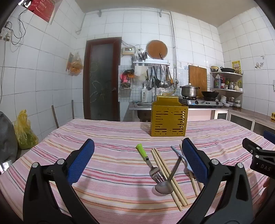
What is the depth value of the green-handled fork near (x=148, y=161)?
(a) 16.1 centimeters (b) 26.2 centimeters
b
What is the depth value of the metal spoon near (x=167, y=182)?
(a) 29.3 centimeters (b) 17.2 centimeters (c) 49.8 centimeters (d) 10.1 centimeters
b
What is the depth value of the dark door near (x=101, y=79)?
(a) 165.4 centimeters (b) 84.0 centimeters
a
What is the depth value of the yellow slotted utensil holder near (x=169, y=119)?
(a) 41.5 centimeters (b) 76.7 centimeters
a
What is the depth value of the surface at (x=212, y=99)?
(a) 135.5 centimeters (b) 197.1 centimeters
a
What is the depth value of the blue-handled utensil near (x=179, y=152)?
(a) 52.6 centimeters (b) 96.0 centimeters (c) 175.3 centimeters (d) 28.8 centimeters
d
